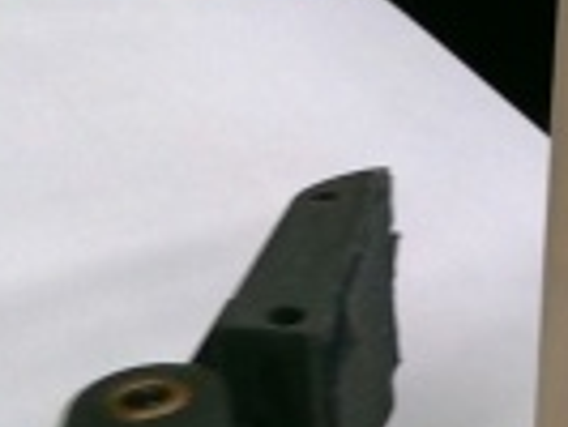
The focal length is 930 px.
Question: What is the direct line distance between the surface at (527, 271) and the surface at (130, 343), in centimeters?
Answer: 20.3

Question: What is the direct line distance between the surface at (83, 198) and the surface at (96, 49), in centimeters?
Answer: 10.2

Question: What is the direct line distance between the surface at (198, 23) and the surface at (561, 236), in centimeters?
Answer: 39.9

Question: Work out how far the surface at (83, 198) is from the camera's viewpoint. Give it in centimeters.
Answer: 34.9

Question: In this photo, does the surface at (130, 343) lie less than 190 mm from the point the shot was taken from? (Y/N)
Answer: N.

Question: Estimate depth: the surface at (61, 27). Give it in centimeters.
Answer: 43.0

